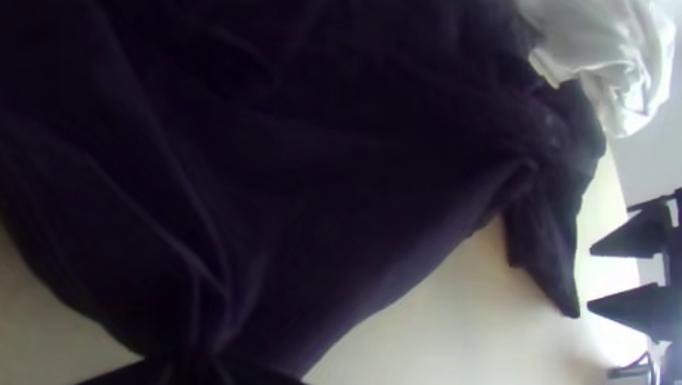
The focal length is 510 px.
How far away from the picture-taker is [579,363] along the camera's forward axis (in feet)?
1.520

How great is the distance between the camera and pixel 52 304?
145mm

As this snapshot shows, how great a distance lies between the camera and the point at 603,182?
0.691 m

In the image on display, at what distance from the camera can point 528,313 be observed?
0.389 meters

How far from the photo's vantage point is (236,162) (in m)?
0.217

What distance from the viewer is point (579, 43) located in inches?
20.98

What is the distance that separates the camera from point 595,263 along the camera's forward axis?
0.567 meters

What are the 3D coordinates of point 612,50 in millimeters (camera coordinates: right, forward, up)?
(327, 518, 163)

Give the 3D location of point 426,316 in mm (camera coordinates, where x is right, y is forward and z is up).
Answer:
(52, 286, -69)

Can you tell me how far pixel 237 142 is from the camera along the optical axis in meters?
0.222

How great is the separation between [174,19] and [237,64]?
3.6 centimetres

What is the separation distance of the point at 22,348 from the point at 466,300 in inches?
10.38

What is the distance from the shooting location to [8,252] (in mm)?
139

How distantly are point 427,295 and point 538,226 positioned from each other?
0.155 metres

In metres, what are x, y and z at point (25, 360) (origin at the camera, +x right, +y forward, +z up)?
(-0.098, 0.133, -0.054)

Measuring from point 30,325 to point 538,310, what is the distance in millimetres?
386
